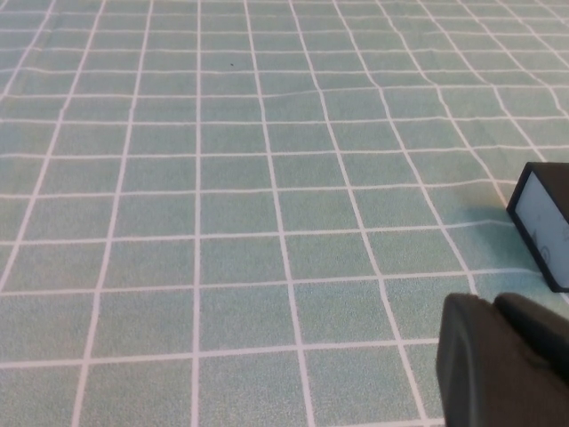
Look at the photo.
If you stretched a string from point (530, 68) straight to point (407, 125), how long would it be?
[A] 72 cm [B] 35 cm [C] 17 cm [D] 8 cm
C
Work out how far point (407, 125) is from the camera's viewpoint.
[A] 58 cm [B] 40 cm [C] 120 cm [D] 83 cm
B
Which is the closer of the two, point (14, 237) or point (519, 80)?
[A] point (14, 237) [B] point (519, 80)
A
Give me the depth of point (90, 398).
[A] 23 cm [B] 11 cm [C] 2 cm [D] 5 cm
A
